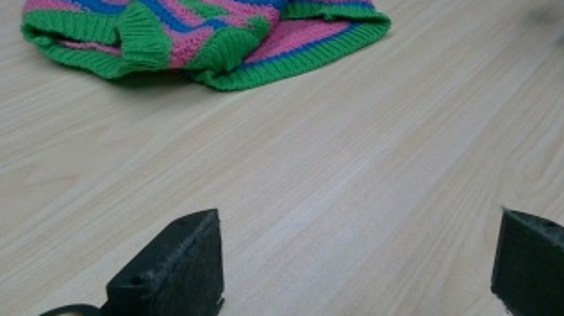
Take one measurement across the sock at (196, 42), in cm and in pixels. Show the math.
Real span ≈ 21.7 cm
Endpoints: (29, 42), (373, 42)
Span in pixels = 373 - 29 = 344 px
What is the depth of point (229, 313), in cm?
14.6
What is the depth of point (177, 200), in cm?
17.7
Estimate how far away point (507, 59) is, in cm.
26.6
